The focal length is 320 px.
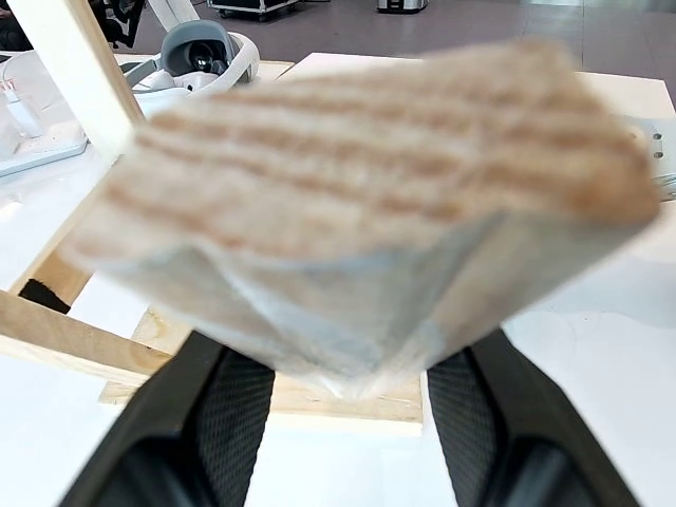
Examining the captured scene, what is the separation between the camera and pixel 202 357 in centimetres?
6.3

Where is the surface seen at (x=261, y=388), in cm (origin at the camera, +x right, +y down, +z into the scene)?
(-2.1, 2.7, 7.9)

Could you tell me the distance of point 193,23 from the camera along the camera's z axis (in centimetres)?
59.8

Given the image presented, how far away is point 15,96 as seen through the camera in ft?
1.63

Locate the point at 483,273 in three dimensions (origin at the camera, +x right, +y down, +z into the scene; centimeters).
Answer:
(2.2, -0.1, 5.1)

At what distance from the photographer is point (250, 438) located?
0.242ft

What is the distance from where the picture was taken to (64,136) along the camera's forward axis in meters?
0.54

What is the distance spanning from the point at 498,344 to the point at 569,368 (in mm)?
241

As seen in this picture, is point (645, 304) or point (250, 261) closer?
point (250, 261)

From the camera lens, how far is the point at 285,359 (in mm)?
70

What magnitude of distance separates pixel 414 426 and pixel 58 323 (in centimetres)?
21.2

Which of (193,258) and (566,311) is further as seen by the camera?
(566,311)

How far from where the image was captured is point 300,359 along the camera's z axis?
0.230ft

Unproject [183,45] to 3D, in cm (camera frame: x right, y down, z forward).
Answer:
(-32.1, -45.7, 63.4)

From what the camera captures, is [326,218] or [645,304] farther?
[645,304]

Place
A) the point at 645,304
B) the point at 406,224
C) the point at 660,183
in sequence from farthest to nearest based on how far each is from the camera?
the point at 645,304 → the point at 660,183 → the point at 406,224

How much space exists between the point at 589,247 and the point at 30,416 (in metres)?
0.38

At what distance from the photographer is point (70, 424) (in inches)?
10.01

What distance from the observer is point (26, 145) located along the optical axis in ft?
1.73

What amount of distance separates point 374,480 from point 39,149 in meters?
0.70

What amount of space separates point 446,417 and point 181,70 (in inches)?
32.01

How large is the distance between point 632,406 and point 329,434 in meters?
0.22

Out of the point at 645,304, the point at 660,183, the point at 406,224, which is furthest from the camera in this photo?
the point at 645,304
